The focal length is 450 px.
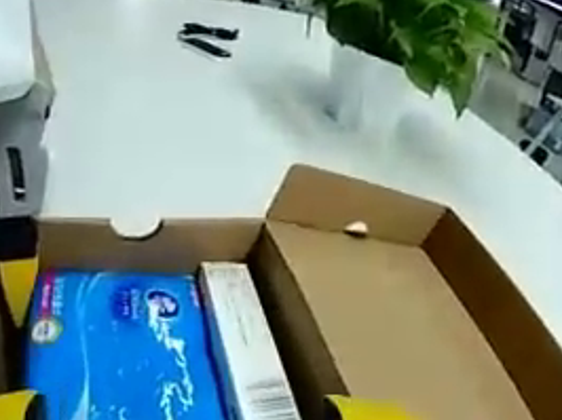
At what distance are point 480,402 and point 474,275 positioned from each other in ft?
0.340

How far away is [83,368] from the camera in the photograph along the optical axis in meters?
0.182

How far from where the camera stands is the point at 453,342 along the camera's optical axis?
25.4 centimetres

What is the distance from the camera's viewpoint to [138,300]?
22.6 centimetres

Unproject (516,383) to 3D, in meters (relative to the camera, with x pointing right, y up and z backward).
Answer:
(0.162, -0.110, -0.249)

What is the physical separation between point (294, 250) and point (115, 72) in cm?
55.7

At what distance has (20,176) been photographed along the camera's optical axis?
17.5 centimetres

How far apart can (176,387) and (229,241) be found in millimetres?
95

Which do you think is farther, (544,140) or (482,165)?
(544,140)

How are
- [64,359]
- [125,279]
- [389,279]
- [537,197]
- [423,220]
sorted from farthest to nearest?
[537,197] > [423,220] > [389,279] > [125,279] > [64,359]

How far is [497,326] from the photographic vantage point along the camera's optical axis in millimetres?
275

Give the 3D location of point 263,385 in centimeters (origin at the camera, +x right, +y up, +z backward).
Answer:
(-0.5, -8.3, -20.0)

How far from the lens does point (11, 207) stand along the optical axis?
0.177 metres

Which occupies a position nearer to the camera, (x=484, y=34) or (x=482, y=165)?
(x=484, y=34)

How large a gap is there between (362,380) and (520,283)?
39.5 cm

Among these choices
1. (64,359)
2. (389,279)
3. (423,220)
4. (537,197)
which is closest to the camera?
(64,359)

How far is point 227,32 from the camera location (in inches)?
40.75

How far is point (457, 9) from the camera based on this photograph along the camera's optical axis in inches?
22.17

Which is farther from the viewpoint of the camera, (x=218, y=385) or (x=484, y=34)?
(x=484, y=34)

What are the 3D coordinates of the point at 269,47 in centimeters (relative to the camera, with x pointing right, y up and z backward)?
(-1.6, 40.5, -106.9)

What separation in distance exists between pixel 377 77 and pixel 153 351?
57.4 centimetres

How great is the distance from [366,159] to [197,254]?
426 millimetres

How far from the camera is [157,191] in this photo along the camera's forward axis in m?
0.425
